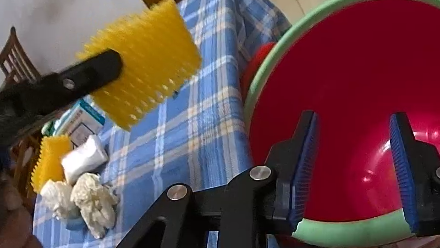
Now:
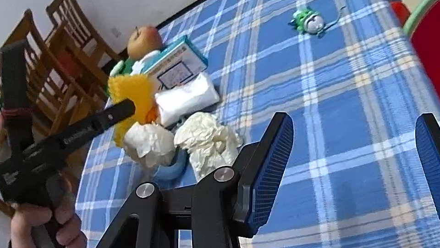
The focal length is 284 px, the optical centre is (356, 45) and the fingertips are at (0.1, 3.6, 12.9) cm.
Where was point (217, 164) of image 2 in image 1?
[99, 219]
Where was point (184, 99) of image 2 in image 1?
[80, 160]
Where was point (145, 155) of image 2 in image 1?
[55, 209]
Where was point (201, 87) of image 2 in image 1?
[91, 150]
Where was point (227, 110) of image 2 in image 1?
[111, 169]
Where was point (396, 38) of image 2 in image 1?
[224, 100]
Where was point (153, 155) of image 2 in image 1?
[63, 210]
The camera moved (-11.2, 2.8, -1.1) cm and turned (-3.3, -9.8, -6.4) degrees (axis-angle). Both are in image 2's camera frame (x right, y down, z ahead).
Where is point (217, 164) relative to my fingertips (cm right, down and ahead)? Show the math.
Match in image 1: (99, 219)
Lens distortion: too large to triangulate
Estimated depth ~ 19.4 cm
Right of the camera ~ -11.2 cm
Down from the camera ~ 9.5 cm
Offset = (right, down, depth) - fingertips = (-11.2, 9.5, 19.4) - (0.1, 3.6, 12.9) = (-11.3, 5.9, 6.5) cm
Between the fingers? no
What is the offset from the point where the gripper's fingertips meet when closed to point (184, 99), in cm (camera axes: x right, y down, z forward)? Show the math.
Match in image 1: (80, 160)
Lens distortion: too large to triangulate
Estimated depth ~ 24.6 cm
Right of the camera ~ -17.4 cm
Down from the camera ~ 5.4 cm
Offset = (right, down, depth) - fingertips = (-17.4, 5.4, 24.6) - (0.1, 3.6, 12.9) = (-17.5, 1.8, 11.7) cm
Between the fingers? no
